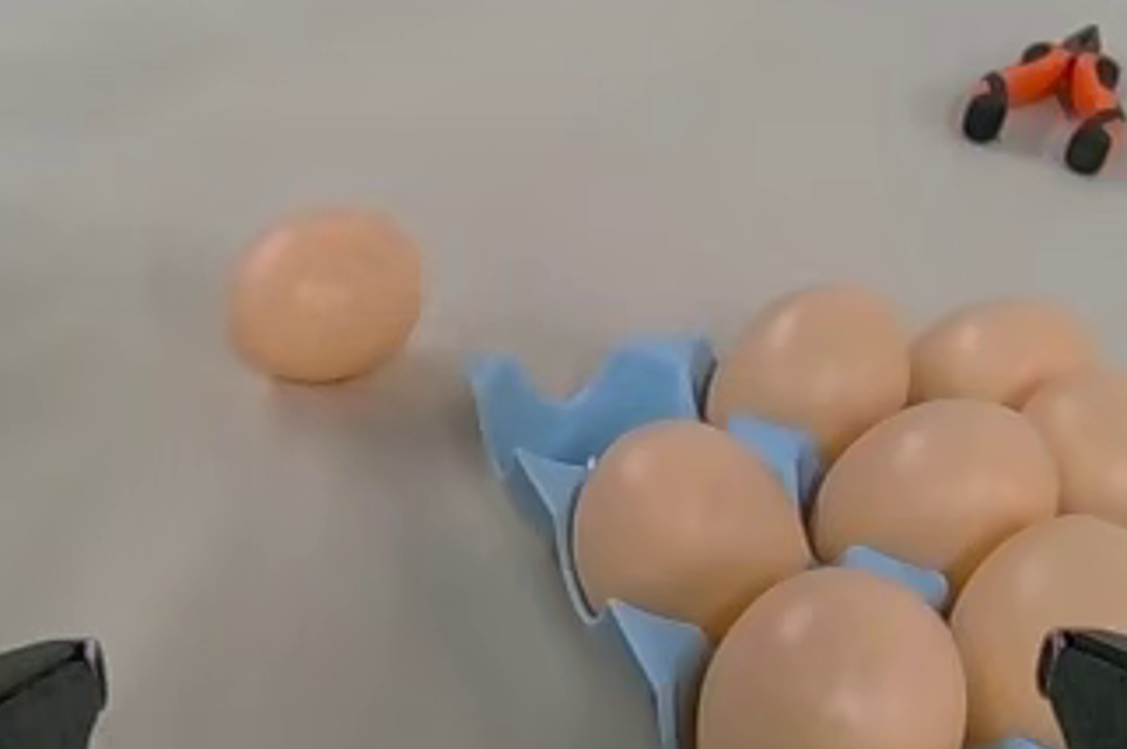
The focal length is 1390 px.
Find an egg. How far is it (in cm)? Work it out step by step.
Pixel: (323, 299)
Endpoints: (229, 299), (421, 299)
Span in pixels = 421 - 229 = 192 px
Physical span ≈ 4.4 cm
Depth = focal length · physical span / span in pixels = 1390 · 4.4 / 192 = 31.9 cm
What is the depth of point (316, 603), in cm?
27.1
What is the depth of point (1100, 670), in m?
0.09
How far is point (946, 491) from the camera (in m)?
0.25
